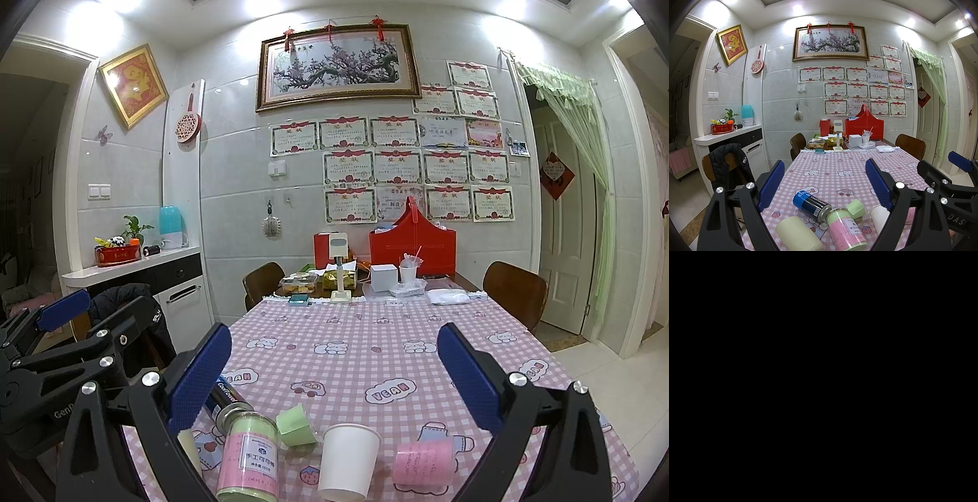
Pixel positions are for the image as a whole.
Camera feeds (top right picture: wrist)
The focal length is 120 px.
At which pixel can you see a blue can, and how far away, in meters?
[811,205], 0.286 meters

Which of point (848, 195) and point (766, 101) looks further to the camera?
point (766, 101)

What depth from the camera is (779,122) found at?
4.709 feet

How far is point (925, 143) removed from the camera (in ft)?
5.654

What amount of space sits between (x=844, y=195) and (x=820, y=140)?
641mm

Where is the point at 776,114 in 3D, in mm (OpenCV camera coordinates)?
(-612, -190, 1423)

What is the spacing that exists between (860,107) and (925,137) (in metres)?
1.683

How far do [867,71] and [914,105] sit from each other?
0.829 metres

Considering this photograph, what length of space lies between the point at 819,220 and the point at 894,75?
5.440 ft

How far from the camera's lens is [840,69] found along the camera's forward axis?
129.1 cm

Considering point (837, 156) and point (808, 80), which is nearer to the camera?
point (837, 156)

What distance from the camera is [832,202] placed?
0.365 meters

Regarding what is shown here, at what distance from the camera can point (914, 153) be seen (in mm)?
781

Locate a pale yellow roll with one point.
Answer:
[795, 232]

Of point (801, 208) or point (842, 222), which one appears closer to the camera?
point (842, 222)

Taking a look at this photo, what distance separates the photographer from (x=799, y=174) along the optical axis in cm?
56.3

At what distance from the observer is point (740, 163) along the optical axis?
0.783 metres

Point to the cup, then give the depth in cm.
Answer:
[878, 216], 22.5 cm

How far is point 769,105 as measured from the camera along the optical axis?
4.621 ft

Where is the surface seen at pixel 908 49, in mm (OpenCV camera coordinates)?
(1244, -1200, 1131)
